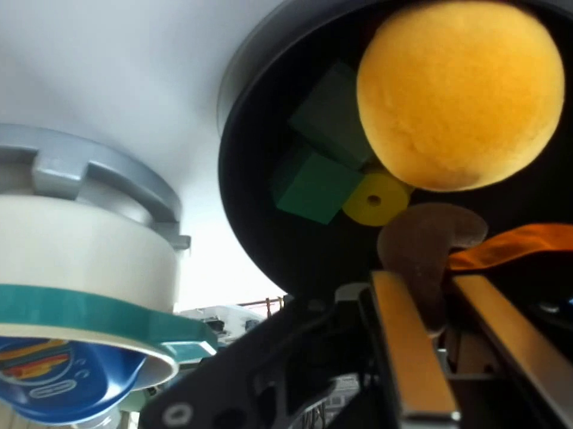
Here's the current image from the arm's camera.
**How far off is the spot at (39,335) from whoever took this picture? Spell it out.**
six inches

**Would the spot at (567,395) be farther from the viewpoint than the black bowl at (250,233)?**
nope

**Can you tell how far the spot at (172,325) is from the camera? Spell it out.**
seven inches

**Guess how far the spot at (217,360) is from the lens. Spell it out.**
four inches

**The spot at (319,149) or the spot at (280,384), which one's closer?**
the spot at (280,384)

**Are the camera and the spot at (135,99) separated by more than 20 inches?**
nope

